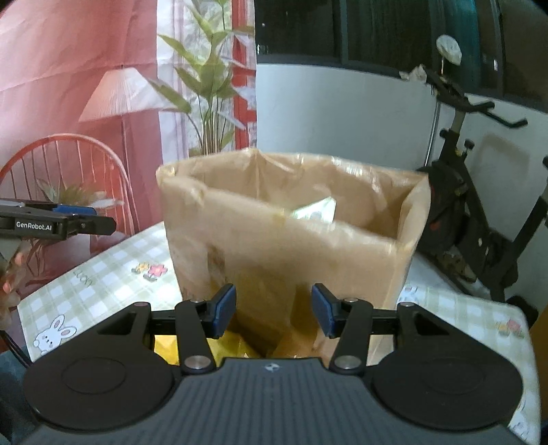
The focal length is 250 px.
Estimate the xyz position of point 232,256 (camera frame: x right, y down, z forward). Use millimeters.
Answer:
(-38, 28, 240)

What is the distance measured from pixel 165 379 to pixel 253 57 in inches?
37.21

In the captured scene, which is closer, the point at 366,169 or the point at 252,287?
the point at 252,287

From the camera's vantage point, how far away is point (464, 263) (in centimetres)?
109.8

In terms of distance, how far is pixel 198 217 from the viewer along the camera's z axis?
24.9 centimetres

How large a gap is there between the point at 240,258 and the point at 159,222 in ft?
1.844

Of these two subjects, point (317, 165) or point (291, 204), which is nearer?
point (317, 165)

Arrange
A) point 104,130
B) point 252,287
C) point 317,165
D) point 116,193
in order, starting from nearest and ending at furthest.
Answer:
point 252,287, point 317,165, point 104,130, point 116,193

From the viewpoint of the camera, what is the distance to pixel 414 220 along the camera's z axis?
0.580 feet

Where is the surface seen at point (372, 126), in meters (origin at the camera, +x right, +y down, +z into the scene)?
(0.544, -0.547, 1.237)

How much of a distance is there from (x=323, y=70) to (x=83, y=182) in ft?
3.709

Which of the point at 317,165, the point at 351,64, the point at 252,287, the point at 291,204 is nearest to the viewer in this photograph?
the point at 252,287

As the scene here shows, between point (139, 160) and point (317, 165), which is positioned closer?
point (317, 165)

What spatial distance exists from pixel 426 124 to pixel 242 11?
1.236 metres

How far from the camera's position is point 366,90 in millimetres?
1145

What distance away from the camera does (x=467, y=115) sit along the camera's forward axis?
39.14 inches

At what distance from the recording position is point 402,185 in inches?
11.78

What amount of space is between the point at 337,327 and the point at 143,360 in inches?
2.77

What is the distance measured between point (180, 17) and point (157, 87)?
22.8 cm

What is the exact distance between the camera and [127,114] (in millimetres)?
518

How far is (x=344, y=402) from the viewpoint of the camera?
0.043m

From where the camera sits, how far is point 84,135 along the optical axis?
446mm

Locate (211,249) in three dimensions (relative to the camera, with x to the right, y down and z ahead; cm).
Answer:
(-6.2, 2.3, 25.7)
